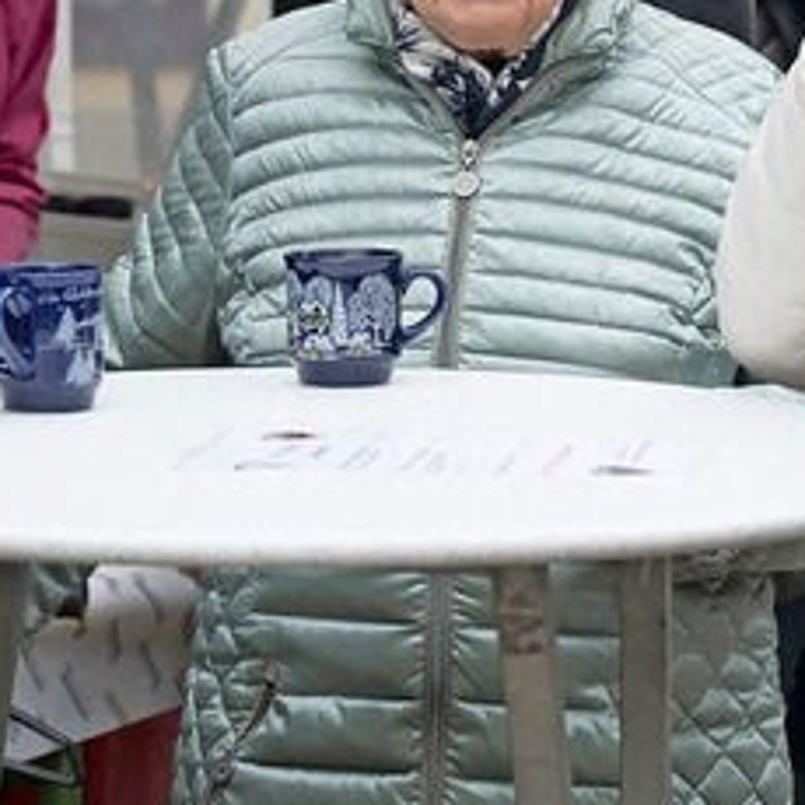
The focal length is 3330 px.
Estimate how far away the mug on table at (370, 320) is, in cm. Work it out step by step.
Endpoints: (285, 311), (446, 311)
Physical size ≈ 13.1 cm
Size in the image = 446 − 285 = 161 px
Distance from the camera = focal length × physical size / size in the image = 3330 × 13.1 / 161 = 271.0 cm
